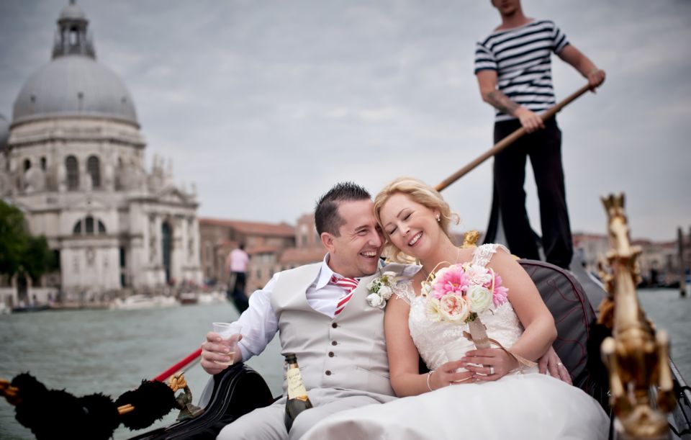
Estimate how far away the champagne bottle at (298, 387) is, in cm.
199.2
